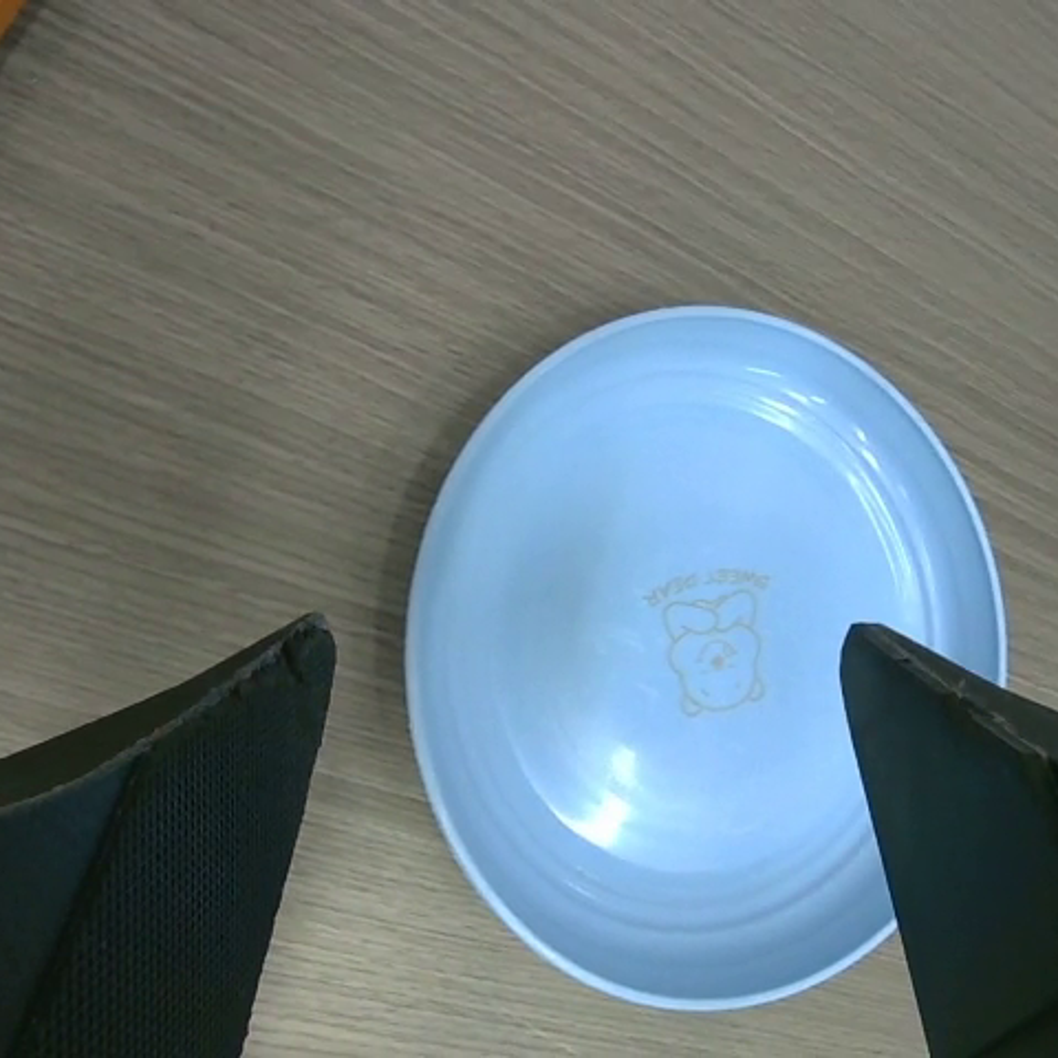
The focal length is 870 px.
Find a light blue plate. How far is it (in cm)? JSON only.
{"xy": [664, 530], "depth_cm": 26.6}
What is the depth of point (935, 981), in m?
0.11
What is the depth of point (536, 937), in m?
0.22
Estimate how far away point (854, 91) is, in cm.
32.2
